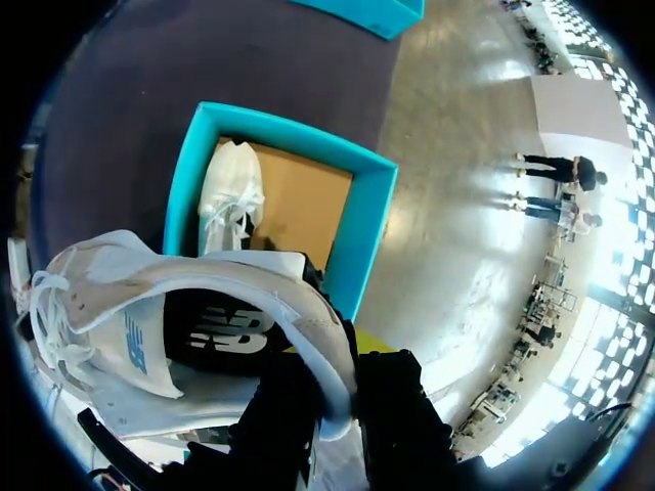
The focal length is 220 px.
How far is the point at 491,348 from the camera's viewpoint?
3.750m

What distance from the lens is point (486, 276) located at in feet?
8.160

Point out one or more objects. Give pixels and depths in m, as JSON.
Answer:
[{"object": "shoebox", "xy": [363, 240], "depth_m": 0.353}]

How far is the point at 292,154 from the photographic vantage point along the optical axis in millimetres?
362

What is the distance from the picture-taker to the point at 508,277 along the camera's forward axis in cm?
299.0

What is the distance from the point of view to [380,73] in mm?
384

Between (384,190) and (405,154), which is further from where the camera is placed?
(405,154)

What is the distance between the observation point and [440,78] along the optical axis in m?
1.360

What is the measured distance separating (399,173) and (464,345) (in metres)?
2.873

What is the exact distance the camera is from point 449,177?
1667 millimetres

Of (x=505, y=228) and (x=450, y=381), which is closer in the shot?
(x=505, y=228)

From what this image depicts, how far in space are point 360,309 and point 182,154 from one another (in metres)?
1.536

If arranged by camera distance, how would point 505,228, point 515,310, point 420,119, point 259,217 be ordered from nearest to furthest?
point 259,217 → point 420,119 → point 505,228 → point 515,310

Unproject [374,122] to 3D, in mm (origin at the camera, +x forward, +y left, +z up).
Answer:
(416, -72, 289)

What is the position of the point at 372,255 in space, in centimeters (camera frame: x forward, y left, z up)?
(33.0, -4.6, -0.6)

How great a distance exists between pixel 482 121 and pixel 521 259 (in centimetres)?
293.0

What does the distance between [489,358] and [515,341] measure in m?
2.641

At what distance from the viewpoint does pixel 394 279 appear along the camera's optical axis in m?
1.651
